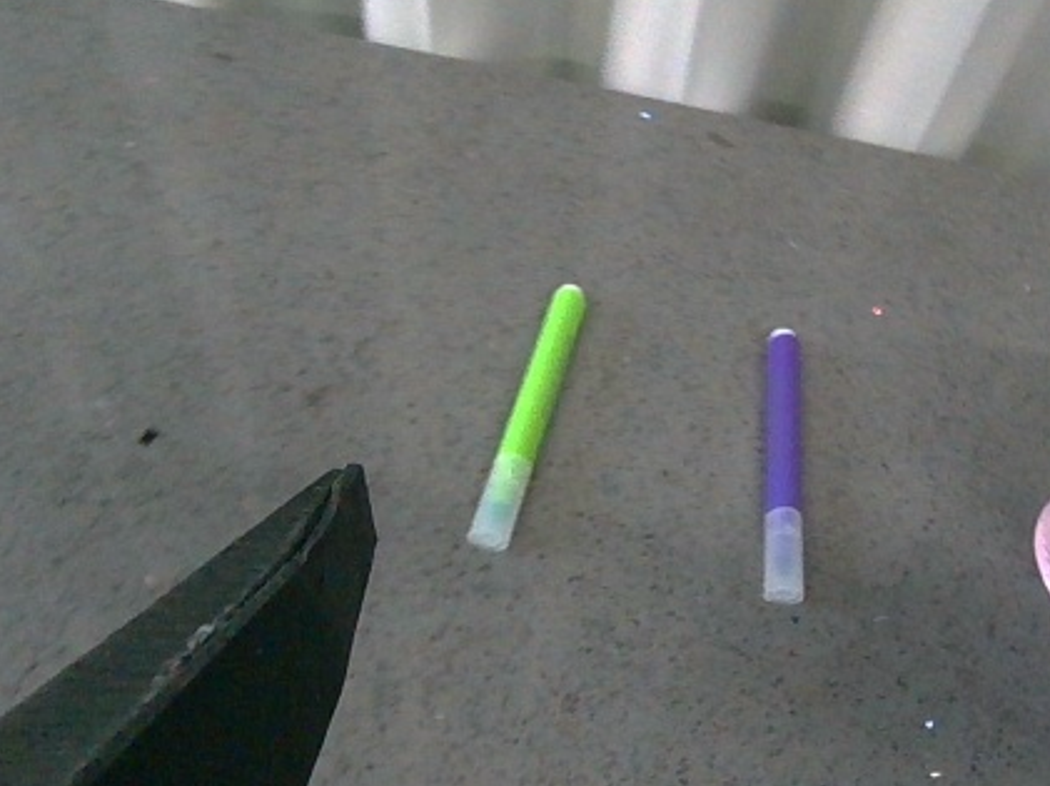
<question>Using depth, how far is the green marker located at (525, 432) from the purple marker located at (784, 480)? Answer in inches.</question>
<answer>4.3 in</answer>
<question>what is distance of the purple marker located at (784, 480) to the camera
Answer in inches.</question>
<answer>16.5 in</answer>
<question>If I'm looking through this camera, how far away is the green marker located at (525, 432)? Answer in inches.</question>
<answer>16.2 in</answer>
